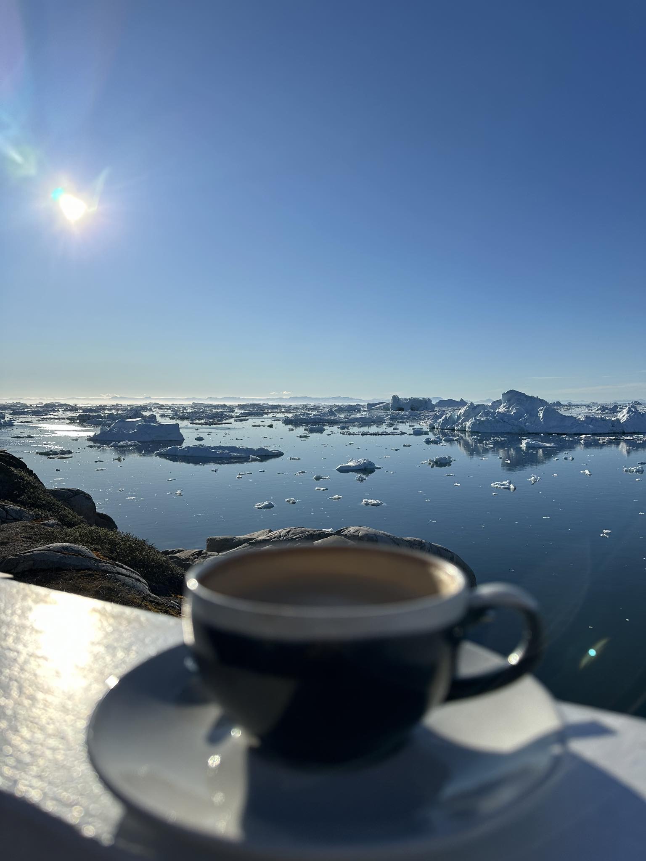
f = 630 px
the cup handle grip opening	3 centimeters
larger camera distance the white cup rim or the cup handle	the cup handle
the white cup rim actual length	9 centimeters
